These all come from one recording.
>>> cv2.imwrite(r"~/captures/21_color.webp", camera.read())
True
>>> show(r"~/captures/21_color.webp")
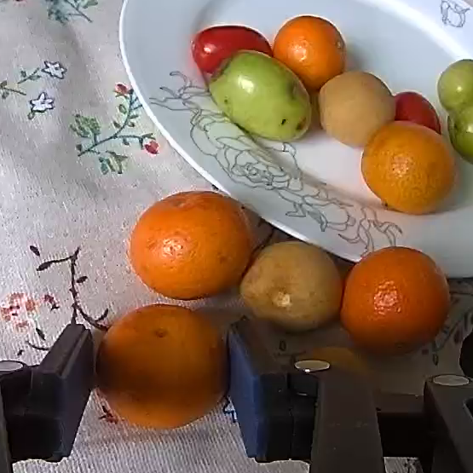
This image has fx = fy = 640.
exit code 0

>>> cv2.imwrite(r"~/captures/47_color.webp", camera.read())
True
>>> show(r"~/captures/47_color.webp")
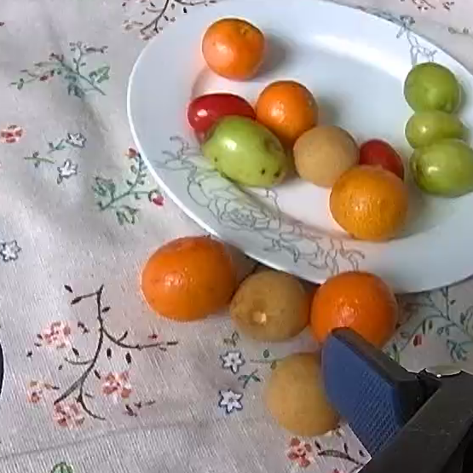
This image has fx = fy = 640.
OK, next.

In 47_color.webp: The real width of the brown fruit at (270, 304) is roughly 3 cm.
